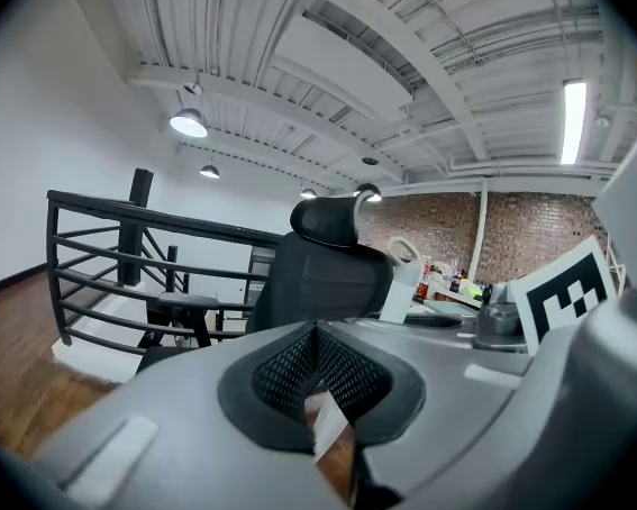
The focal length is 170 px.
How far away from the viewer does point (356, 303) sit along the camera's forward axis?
322mm

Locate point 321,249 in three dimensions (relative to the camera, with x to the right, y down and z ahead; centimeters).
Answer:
(1.0, -1.4, 48.5)

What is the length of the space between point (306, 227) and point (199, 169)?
573.1cm

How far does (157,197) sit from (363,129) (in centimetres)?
537.9

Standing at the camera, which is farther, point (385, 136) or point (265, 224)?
point (265, 224)

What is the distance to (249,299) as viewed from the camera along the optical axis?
5.864 m

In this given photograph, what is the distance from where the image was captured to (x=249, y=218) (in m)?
5.283

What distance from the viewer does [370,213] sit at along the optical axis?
184.56 inches

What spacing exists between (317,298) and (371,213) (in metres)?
4.665

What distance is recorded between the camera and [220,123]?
277.5 cm

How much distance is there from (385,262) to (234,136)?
4.684m

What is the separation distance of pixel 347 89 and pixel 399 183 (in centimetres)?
304.2

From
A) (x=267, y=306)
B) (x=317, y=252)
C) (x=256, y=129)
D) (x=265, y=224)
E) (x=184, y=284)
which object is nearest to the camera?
(x=317, y=252)

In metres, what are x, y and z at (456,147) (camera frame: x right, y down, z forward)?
(2.369, -1.764, 2.096)

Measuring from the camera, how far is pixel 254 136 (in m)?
3.338

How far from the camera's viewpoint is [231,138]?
129.15 inches

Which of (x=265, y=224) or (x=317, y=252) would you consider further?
(x=265, y=224)

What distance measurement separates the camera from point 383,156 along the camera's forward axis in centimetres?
316.0

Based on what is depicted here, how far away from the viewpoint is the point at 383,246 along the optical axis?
4156 mm

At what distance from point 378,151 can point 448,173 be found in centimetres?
138.8

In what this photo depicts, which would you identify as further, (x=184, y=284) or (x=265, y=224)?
(x=265, y=224)

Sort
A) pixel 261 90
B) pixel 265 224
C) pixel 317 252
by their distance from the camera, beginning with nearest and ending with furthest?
pixel 317 252, pixel 261 90, pixel 265 224

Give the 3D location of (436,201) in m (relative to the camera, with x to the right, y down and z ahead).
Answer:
(2.444, -1.063, 3.013)
